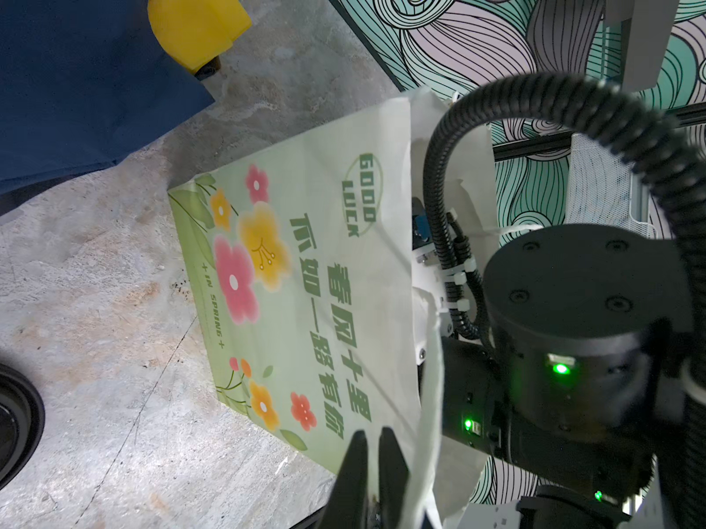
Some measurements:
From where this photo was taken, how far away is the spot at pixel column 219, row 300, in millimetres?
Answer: Somewhere near 272 mm.
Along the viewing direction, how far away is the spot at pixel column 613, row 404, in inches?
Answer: Approximately 3.8 in.
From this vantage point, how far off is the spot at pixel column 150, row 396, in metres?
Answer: It's about 0.282 m away.
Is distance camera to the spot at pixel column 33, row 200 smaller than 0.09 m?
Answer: No
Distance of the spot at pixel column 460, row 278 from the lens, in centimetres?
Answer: About 17.2 cm.
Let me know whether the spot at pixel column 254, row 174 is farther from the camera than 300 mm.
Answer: No
